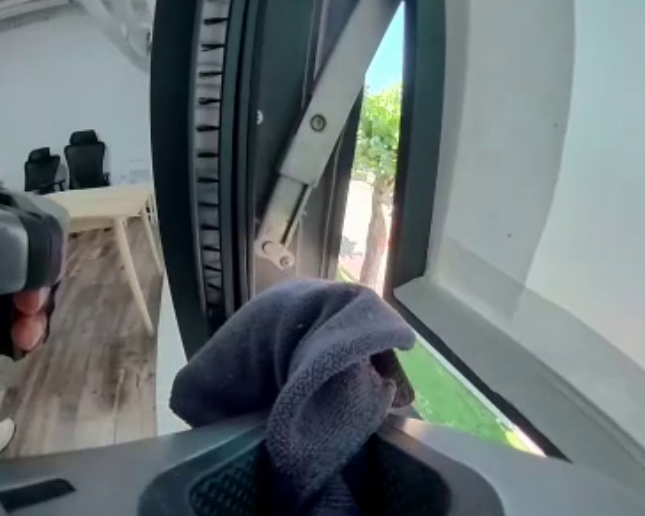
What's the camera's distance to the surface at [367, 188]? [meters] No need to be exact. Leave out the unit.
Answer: 0.22
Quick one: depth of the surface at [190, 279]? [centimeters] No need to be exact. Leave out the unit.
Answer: 19
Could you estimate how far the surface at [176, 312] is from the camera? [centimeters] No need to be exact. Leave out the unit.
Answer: 21
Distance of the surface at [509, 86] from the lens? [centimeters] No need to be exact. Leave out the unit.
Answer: 14
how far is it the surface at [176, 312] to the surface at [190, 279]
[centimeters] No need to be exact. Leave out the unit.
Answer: 4
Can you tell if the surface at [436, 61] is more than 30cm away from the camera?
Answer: no
